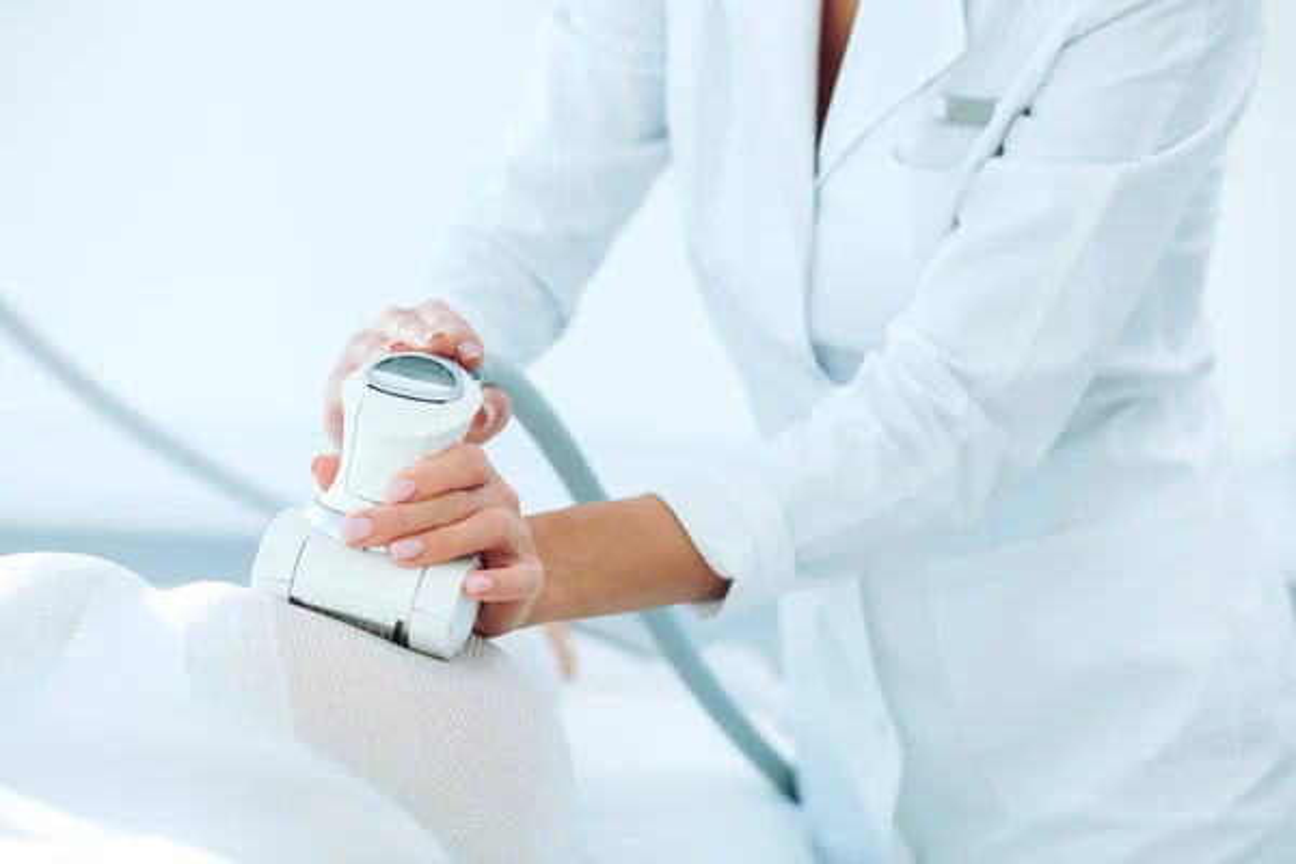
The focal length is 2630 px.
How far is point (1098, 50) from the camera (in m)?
1.473
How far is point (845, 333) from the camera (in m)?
1.644
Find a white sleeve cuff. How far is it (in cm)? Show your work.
Pixel: (735, 536)
Opposite edges: (696, 474), (772, 599)
Size in pixels = √((772 − 696)² + (599 − 474)²) = 146 px
Real size ≈ 8.1 cm
Depth = focal length × real size / size in pixels = 2630 × 8.1 / 146 = 145.9 cm
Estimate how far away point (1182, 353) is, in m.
1.637
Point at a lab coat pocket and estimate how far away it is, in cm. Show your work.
Pixel: (1087, 651)
Opposite edges: (955, 711), (1225, 584)
Size in pixels = √((1225 − 955)² + (711 − 584)²) = 298 px
Real size ≈ 18.4 cm
Depth = focal length × real size / size in pixels = 2630 × 18.4 / 298 = 162.4 cm
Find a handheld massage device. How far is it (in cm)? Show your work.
Pixel: (370, 461)
Opposite edges: (357, 625), (411, 355)
Size in pixels = √((411 − 357)² + (625 − 355)²) = 275 px
Real size ≈ 13.4 cm
Depth = focal length × real size / size in pixels = 2630 × 13.4 / 275 = 128.2 cm
